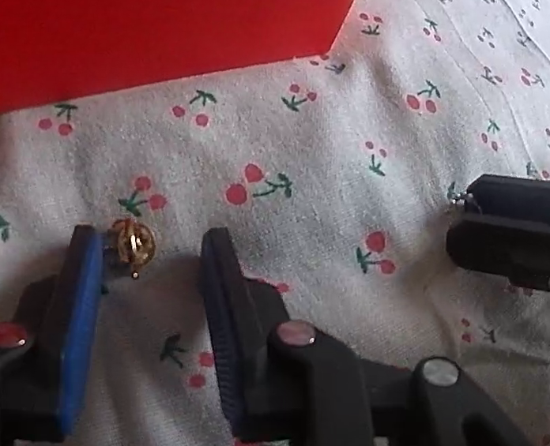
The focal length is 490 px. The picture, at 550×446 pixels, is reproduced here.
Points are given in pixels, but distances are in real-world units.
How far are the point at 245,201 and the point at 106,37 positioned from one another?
5.7cm

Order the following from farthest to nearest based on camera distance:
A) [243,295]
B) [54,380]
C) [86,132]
[86,132]
[243,295]
[54,380]

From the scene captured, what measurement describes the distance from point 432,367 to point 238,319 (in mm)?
36

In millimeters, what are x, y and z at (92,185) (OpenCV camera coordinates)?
(-47, -9, 120)

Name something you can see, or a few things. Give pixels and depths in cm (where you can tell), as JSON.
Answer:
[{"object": "red box", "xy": [51, 21], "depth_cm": 9.8}, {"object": "small gold ring", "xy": [134, 248]}]

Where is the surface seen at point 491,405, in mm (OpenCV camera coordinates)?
(37, 31, 71)

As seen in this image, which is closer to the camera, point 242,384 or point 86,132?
point 242,384

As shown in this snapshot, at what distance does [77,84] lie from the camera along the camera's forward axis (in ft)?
0.399

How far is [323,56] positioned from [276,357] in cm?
12.3

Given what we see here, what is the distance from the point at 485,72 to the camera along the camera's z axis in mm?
194

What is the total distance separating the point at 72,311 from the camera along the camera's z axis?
0.279 ft

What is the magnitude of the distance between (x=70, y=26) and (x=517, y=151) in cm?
17.1

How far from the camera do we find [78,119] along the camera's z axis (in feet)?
0.408

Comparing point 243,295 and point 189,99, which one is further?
point 189,99

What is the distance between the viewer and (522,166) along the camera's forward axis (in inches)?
7.09

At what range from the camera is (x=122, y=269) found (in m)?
0.114

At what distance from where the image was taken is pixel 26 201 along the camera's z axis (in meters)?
0.111

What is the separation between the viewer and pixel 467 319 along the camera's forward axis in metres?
0.135
